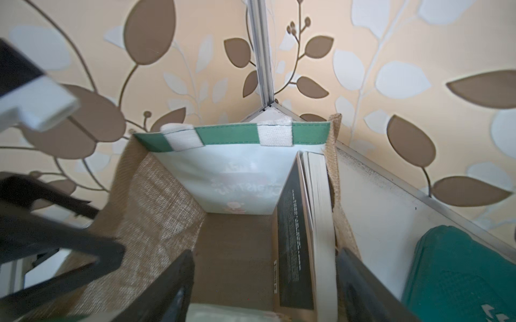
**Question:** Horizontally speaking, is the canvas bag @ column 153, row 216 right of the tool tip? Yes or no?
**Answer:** No.

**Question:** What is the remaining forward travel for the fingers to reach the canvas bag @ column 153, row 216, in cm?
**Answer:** The canvas bag @ column 153, row 216: 12.7 cm.

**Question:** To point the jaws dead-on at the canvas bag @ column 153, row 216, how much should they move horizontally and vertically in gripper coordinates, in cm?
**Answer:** Shift 15.3 cm to the left and 9.2 cm down.

